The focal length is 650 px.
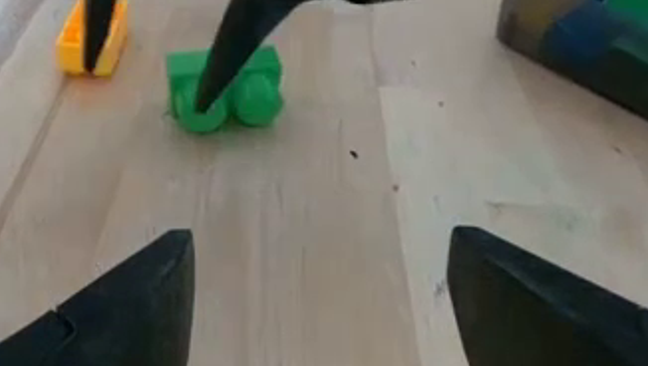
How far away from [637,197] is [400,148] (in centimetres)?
12.4

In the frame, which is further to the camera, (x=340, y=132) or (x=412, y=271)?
(x=340, y=132)

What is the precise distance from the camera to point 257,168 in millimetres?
337

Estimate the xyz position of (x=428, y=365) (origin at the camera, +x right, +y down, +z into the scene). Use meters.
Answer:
(0.040, 0.072, 0.265)

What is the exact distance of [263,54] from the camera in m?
0.358

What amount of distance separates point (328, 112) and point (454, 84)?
0.089 m

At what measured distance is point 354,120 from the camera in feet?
1.236

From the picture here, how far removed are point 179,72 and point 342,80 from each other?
0.362ft

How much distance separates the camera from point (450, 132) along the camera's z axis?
0.379 m

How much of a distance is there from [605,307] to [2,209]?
285 millimetres

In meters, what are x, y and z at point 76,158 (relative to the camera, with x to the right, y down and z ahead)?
(-0.130, -0.013, 0.326)

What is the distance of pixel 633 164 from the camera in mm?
376

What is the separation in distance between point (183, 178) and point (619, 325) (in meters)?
0.273

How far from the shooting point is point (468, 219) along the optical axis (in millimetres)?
327

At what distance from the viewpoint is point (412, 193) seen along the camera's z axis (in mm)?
337

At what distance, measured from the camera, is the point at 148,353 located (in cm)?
7.6

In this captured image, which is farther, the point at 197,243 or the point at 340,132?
the point at 340,132

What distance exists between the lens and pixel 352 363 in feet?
0.856

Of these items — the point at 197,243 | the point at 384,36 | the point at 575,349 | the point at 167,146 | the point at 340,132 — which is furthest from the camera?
the point at 384,36

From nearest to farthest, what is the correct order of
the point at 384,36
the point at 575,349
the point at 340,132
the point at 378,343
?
1. the point at 575,349
2. the point at 378,343
3. the point at 340,132
4. the point at 384,36

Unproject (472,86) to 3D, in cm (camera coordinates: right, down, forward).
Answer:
(9.2, -6.2, 41.6)

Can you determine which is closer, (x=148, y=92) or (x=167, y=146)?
(x=167, y=146)

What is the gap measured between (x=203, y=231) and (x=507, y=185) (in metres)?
0.161
